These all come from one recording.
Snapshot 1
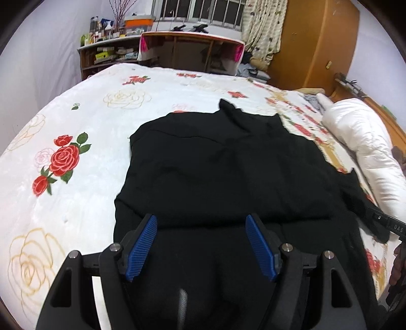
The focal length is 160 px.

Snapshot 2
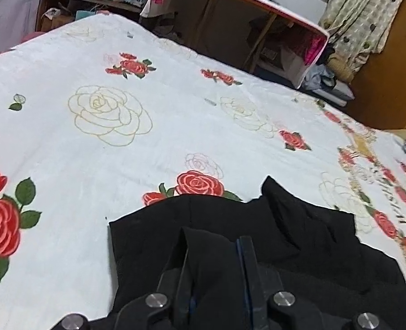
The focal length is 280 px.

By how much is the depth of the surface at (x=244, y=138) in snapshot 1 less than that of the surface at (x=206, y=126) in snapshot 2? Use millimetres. 300
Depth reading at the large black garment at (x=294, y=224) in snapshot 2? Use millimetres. 399
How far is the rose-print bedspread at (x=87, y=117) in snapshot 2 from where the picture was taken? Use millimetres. 495
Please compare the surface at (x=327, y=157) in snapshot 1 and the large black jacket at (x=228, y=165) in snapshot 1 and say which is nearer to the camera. large black jacket at (x=228, y=165) in snapshot 1
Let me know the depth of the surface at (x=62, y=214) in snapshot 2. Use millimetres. 331
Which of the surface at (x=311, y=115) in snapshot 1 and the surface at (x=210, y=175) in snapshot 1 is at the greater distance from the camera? surface at (x=311, y=115) in snapshot 1
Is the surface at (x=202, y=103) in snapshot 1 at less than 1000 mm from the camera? Yes.
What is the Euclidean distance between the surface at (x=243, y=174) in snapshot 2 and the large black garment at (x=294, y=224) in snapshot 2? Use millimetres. 176
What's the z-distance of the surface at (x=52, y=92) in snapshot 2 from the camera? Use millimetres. 489
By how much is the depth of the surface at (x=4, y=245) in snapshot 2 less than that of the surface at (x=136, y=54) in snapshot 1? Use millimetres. 825
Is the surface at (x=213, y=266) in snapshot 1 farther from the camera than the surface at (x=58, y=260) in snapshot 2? No.
